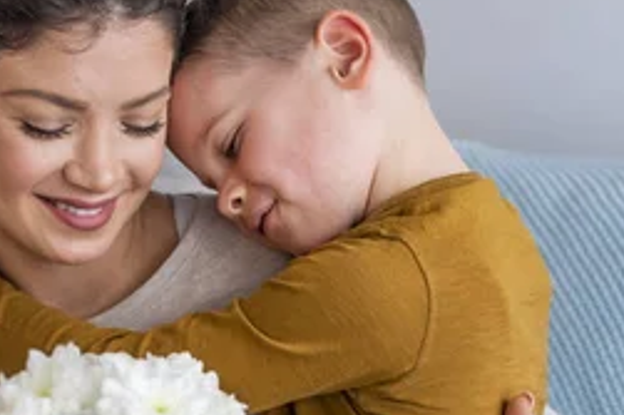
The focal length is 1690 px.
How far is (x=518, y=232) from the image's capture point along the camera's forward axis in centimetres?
152

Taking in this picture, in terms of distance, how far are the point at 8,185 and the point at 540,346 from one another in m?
0.50

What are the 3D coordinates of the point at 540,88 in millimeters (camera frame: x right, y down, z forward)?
(331, -173, 2461)

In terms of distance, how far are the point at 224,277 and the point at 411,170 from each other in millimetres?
213

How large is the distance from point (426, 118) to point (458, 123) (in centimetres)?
96

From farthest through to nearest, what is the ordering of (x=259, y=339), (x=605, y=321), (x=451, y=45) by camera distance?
(x=451, y=45), (x=605, y=321), (x=259, y=339)

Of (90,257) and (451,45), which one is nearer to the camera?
(90,257)

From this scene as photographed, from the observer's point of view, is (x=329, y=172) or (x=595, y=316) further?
(x=595, y=316)

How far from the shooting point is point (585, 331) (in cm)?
194

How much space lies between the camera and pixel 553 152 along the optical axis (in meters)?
2.47

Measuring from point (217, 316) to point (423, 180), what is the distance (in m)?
0.27

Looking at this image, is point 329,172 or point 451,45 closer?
point 329,172

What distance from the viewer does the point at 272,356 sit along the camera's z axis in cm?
137

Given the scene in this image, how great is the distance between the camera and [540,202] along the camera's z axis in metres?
2.03

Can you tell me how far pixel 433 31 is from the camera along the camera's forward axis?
254 cm

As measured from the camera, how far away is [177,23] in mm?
1501

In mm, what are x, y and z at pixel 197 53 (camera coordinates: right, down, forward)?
(-103, -139, 1526)

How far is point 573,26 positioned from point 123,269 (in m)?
1.02

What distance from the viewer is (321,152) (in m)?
1.50

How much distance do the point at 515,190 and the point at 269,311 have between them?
73 cm

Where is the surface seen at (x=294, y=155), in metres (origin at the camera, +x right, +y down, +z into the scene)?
(-0.02, -0.05, 1.50)

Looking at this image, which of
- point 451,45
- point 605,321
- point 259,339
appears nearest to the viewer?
point 259,339

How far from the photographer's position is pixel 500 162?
6.92 feet
